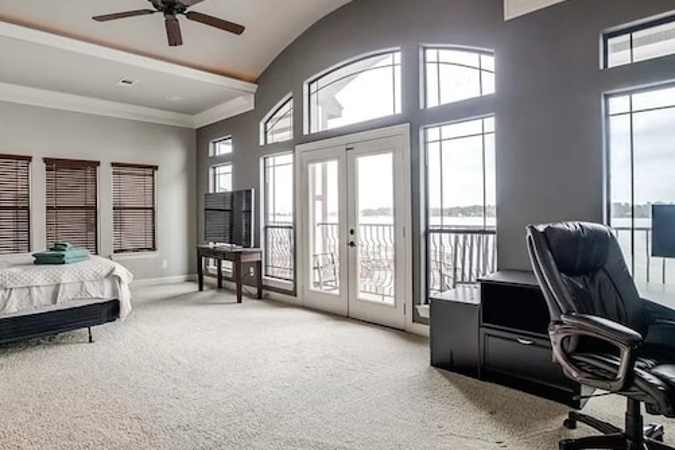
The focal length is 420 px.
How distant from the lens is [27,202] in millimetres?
5653

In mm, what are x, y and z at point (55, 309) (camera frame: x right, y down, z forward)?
(-2552, 762, 3687)

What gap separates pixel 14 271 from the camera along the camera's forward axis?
3510mm

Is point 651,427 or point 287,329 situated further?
point 287,329

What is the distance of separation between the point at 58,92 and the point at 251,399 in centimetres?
547

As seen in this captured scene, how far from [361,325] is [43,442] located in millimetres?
3072

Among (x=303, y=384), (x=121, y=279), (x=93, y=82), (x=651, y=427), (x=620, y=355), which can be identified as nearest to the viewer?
(x=620, y=355)

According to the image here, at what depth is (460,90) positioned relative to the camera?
408cm

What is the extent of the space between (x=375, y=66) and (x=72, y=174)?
185 inches

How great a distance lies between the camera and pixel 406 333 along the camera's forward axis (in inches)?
173

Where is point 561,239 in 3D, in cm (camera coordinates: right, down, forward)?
(118, 7, 238)

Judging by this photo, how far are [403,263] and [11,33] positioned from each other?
180 inches

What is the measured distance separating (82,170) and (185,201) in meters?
1.76

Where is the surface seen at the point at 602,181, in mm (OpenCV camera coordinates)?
(1889, -322, 3209)

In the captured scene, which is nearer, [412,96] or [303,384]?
[303,384]

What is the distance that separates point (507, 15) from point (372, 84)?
5.28ft

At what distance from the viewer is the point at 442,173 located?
423cm

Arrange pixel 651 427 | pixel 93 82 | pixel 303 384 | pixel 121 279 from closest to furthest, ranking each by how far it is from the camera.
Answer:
pixel 651 427
pixel 303 384
pixel 121 279
pixel 93 82

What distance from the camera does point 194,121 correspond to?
7.40m

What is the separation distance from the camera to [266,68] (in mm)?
5987

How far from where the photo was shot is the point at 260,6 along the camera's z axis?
4.62 meters

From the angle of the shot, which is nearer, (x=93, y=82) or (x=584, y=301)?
(x=584, y=301)

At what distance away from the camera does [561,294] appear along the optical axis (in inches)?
86.2
